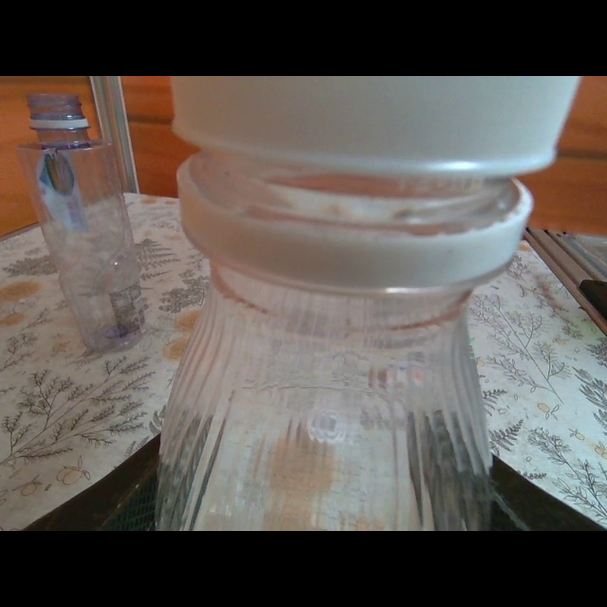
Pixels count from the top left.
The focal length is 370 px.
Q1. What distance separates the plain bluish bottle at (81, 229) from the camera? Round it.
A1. About 25 centimetres.

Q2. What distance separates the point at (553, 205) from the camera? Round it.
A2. About 60 centimetres.

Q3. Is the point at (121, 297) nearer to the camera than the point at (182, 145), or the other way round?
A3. The point at (121, 297).

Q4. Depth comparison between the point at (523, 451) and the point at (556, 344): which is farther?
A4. The point at (556, 344).

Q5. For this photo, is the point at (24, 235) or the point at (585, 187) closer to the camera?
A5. The point at (24, 235).

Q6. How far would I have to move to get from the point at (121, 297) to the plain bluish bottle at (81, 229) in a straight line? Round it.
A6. About 6 centimetres.

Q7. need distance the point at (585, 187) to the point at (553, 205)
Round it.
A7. About 5 centimetres.

